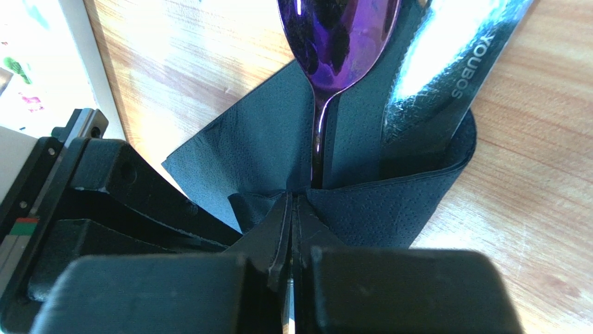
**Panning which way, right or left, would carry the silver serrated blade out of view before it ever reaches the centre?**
left

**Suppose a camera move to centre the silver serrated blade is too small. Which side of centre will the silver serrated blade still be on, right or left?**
right

